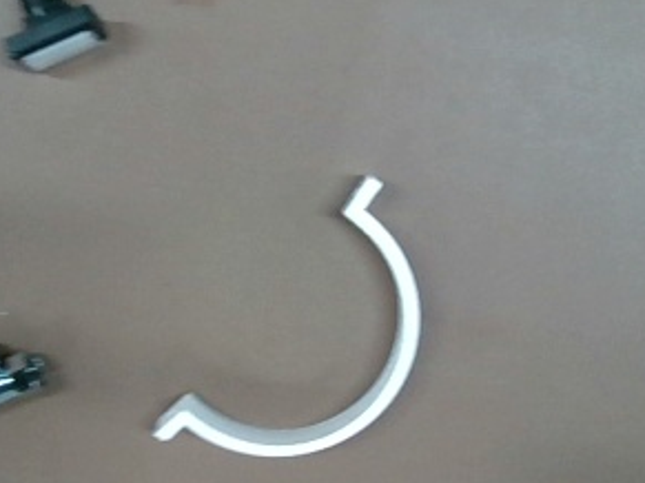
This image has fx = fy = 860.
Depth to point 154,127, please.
About 48.3cm.
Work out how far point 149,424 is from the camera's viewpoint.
Somewhere near 50.7cm.
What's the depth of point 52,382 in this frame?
Point 52,382 sits about 49.9cm away.
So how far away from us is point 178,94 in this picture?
Its depth is about 48.2cm.
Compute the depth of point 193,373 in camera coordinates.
I'd say 50.5cm.
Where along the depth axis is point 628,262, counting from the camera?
About 51.4cm.
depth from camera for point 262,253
49.8cm from the camera.
